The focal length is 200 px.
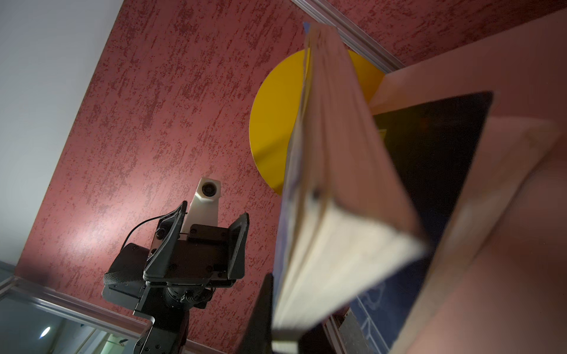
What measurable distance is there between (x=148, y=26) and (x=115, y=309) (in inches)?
30.40

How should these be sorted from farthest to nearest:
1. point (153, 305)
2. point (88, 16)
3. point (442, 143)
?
point (88, 16)
point (153, 305)
point (442, 143)

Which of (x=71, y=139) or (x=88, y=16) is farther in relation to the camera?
(x=71, y=139)

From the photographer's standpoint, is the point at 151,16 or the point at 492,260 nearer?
the point at 492,260

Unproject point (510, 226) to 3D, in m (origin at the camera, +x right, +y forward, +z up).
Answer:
(0.101, 0.087, -0.022)

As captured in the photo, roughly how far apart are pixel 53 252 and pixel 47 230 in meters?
0.065

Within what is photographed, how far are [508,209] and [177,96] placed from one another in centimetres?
61.3

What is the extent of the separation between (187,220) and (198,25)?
47.5 cm

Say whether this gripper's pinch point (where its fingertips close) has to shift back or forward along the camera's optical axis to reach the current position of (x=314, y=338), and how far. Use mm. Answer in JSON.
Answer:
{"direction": "back", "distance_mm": 32}

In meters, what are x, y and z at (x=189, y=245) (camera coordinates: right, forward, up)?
(-0.115, 0.253, -0.087)

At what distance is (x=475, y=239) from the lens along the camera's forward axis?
0.093m

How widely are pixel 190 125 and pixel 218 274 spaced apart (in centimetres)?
41.4

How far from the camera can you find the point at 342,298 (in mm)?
73

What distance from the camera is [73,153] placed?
528mm

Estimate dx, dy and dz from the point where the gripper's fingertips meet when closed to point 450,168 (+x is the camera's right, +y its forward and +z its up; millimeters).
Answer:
(86, 5, 52)

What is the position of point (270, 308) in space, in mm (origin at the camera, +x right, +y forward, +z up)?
(-3, 72, -46)

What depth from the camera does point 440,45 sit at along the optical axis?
0.433m

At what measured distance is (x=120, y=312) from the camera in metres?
0.625

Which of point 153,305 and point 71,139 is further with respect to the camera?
point 71,139

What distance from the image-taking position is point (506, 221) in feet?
0.291

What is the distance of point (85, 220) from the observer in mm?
562

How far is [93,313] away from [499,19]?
1.148 m

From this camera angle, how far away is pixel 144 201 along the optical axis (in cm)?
56.9

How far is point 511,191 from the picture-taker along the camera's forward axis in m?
0.090

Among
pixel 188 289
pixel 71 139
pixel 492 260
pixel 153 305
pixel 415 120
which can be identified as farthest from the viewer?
pixel 71 139

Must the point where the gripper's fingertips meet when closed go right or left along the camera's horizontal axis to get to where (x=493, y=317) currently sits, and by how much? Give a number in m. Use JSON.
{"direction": "right", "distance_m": 0.087}

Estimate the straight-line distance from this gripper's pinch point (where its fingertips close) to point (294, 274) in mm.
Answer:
31
